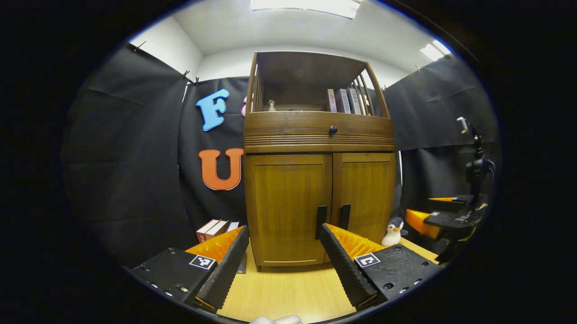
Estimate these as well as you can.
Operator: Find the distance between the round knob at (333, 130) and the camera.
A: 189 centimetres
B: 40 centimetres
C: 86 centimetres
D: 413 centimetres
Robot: B
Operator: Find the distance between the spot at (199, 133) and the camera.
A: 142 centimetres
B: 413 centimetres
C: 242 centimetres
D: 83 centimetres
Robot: D
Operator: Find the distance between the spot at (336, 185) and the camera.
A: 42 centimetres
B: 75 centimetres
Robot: A
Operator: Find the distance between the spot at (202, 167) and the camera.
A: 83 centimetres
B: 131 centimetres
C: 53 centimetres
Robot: A
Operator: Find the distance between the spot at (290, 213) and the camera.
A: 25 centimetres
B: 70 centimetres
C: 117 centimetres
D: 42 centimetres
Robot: D
